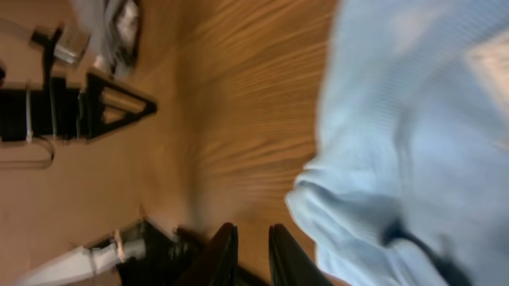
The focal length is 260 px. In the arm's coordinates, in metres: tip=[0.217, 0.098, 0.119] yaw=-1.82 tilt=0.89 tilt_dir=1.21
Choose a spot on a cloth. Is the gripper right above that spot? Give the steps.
Cloth: pixel (409, 167)
Spot straight below the gripper: (405, 152)
Error right in the picture ≈ 0.005 m
Error up in the picture ≈ -0.010 m
Picture right, in the arm's axes = (cos(yaw), sin(yaw)) = (cos(-1.82), sin(-1.82)) = (-0.247, -0.969)
Picture up, in the arm's axes = (-sin(yaw), cos(yaw)) = (0.969, -0.247)
Move = error right × picture right + error up × picture up = 0.005 × (-0.247, -0.969) + (-0.010) × (0.969, -0.247) = (-0.011, -0.002) m
Target = tip + move = (0.217, 0.098) + (-0.011, -0.002) = (0.206, 0.096) m
Distance to move = √((-0.011)² + (-0.002)²) = 0.011 m
Lined up (within 0.02 m)? 0.011 < 0.02, so yes
